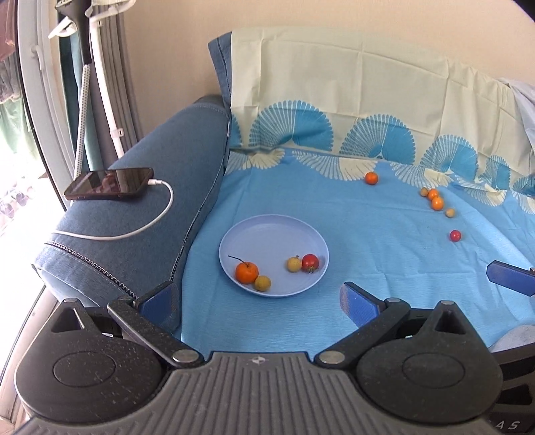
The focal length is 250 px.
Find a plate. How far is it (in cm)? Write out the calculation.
Pixel: (264, 240)
Edges: (219, 255), (328, 255)
Size in the image = 328 - 219 = 109 px
Actual size ~ 19.8 cm
Distance from the camera = focal length * actual size / size in the image = 250 * 19.8 / 109 = 45.4 cm
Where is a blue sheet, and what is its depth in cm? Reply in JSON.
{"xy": [383, 234], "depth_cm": 51.3}
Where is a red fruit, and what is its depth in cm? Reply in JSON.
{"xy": [309, 263], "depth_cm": 42.7}
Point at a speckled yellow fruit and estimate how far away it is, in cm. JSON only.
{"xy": [262, 283], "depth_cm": 39.9}
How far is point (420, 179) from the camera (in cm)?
67.1
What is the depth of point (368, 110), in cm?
66.4
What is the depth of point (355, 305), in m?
0.120
